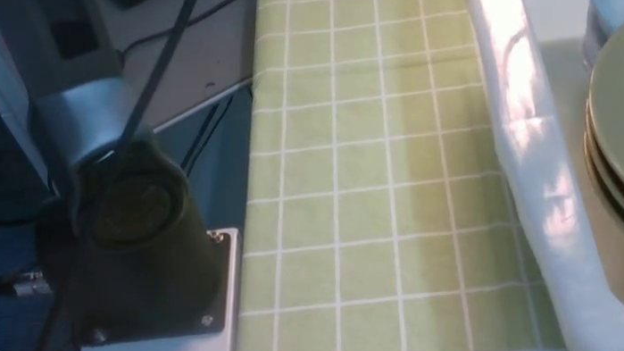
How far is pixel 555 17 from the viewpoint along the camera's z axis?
0.633 metres

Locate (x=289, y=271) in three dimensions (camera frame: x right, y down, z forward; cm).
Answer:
(-1.5, 6.4, 54.2)

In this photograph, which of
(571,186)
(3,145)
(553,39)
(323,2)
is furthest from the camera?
(3,145)

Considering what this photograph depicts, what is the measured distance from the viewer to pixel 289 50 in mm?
705

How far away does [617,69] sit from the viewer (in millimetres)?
440

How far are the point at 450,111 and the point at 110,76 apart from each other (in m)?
0.283

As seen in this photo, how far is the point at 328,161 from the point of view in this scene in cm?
60.5

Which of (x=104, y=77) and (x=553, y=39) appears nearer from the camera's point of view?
(x=104, y=77)

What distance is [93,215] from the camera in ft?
1.475

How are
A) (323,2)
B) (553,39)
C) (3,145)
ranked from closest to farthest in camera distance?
(553,39)
(323,2)
(3,145)

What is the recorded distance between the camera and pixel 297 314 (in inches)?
20.33

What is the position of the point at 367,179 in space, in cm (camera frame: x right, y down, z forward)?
(4.0, 0.3, 58.4)

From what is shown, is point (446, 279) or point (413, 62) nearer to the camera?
point (446, 279)

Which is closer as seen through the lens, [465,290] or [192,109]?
[465,290]

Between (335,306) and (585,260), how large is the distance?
21.9 cm

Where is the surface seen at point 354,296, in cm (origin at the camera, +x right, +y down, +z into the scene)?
(2.7, 7.8, 51.7)

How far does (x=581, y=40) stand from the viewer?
2.051ft

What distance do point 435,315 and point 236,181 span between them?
0.222 meters

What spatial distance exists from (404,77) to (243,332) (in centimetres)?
25.5

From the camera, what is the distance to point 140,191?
1.521ft

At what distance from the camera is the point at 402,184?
0.575 meters

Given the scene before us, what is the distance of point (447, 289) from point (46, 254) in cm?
24.5
